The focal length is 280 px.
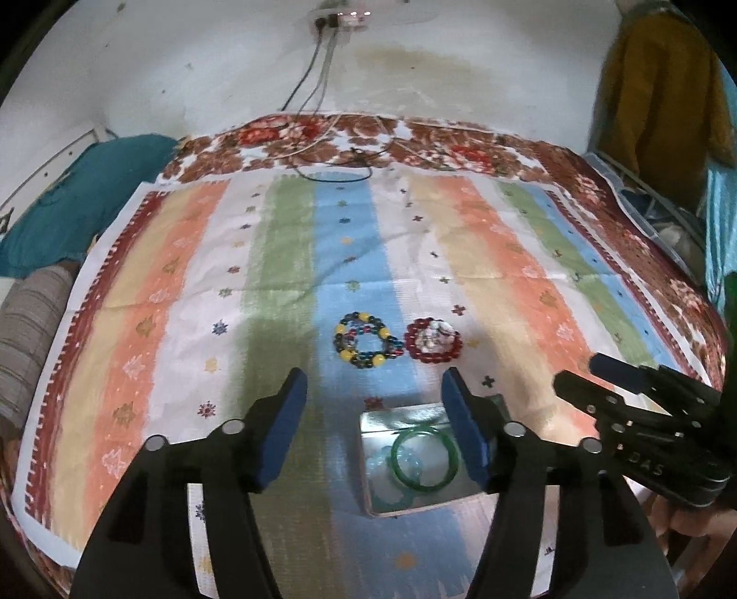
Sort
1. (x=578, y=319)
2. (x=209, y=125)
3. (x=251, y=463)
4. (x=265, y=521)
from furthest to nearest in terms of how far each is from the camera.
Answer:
(x=209, y=125)
(x=578, y=319)
(x=265, y=521)
(x=251, y=463)

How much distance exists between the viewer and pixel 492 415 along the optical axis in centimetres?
8.6

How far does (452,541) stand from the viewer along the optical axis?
0.19 m

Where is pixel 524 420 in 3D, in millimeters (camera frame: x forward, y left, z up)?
(282, -179, -138)

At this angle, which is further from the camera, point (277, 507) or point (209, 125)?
point (209, 125)

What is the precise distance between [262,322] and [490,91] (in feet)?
3.52

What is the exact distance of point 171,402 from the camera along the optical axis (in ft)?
0.83

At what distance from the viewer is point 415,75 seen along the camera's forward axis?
712 millimetres

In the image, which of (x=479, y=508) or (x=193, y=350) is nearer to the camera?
(x=479, y=508)

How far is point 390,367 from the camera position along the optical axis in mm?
326

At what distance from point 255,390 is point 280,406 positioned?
0.742ft

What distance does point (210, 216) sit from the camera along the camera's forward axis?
0.49 metres

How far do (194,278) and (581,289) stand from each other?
0.71 metres

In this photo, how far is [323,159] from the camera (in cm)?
69.5

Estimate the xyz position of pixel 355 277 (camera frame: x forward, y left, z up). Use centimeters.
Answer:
(41.5, 2.6, 3.9)

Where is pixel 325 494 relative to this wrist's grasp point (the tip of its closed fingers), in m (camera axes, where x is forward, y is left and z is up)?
(0.089, 0.045, -0.144)

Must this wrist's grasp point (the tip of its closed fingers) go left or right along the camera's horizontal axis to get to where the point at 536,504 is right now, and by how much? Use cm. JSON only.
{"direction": "right", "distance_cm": 3.9}

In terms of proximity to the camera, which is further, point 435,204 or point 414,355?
point 435,204

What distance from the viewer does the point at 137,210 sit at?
503 millimetres

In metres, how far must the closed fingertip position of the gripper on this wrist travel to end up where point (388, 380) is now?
0.19

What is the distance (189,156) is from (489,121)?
41.76 inches

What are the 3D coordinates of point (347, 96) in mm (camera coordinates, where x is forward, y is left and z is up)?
(752, 86, 688)

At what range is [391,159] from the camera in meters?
0.72

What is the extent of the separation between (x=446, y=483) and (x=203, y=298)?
390 mm

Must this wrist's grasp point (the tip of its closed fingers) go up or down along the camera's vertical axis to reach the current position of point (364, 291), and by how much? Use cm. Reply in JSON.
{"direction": "up", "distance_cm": 5.2}

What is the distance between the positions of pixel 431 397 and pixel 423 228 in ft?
1.05

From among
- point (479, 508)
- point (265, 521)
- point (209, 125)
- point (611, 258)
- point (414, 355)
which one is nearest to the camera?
point (265, 521)
